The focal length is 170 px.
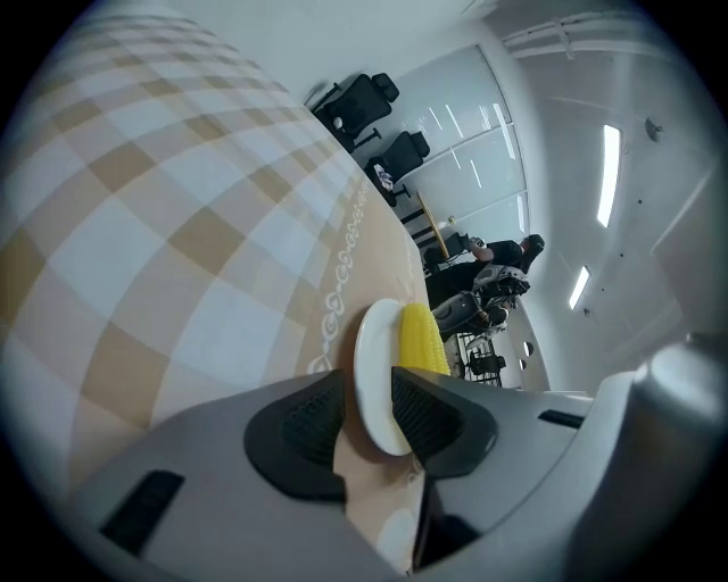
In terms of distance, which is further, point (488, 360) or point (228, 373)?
point (488, 360)

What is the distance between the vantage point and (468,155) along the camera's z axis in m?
1.76

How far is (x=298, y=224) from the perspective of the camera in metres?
0.13

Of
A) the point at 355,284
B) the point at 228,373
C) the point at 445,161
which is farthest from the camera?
the point at 445,161

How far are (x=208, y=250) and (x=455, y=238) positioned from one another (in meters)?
3.08

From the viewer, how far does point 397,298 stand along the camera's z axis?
9.29 inches

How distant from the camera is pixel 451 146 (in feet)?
5.63

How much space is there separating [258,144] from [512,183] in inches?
128.52

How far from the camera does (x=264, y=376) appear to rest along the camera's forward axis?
0.07m

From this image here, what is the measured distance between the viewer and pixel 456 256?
2972 mm

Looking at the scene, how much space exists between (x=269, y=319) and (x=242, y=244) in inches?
1.84

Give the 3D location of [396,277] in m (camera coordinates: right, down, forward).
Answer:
(0.044, -0.014, 0.259)

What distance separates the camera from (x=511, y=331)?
3.92 meters

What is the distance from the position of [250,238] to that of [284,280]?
0.03 meters

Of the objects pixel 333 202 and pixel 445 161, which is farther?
pixel 445 161

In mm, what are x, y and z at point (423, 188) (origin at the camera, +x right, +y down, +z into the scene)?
(805, -1423, 2205)

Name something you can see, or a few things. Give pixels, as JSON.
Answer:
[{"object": "plate", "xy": [377, 375]}]

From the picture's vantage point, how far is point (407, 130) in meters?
1.63
